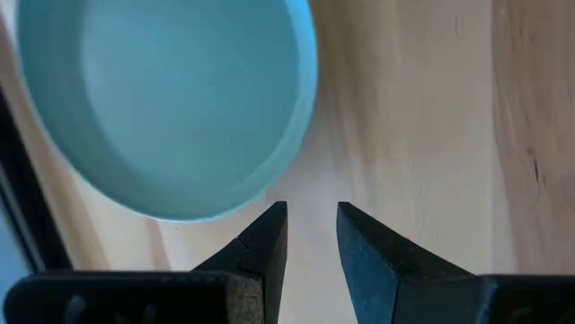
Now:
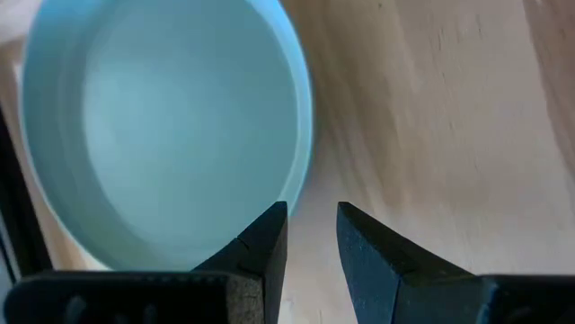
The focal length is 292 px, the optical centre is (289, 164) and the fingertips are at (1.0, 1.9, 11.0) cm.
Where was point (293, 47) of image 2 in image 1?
[302, 17]
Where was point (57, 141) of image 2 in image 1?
[56, 82]
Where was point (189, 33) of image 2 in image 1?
out of view
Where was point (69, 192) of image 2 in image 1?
[71, 132]
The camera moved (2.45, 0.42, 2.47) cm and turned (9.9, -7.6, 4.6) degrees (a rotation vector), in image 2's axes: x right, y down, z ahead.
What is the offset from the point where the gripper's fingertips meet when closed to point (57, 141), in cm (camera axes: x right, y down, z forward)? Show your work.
Match in image 1: (56, 82)
Lens distortion: small
With the camera's turn undone = (56, 82) rotated by (-9.9, 7.6, -4.6) degrees = (115, 154)
Disparity in x = 115 - 57 = 58 px
Pixels from centre = 115 - 289 = -174 px
Depth = (focal length * move right - pixels from centre * move ahead) / disparity = (292 * 2.45 - (-174) * 2.47) / 58 = (715.4 - (-429.78)) / 58 = 1145.18 / 58 = 19.7 cm
Right of the camera ≈ -15.9 cm
Down from the camera ≈ -1.5 cm
From the fingertips = (right, down, depth) - fingertips = (-15.9, -1.5, 19.7) - (1.0, 1.9, 11.0) = (-16.9, -3.4, 8.7) cm
Between the fingers? no
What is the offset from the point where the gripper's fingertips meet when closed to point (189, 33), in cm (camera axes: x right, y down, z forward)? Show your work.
Match in image 1: out of view, so can't triangulate
Depth ≈ 16.1 cm
Right of the camera = (x - centre x) * depth / focal length = (189 - 289) * 16.1 / 292 = -5.5 cm
Down from the camera = (y - centre y) * depth / focal length = (33 - 164) * 16.1 / 292 = -7.2 cm
From the fingertips = (right, down, depth) - fingertips = (-5.5, -7.2, 16.1) - (1.0, 1.9, 11.0) = (-6.5, -9.1, 5.1) cm
Between the fingers? no
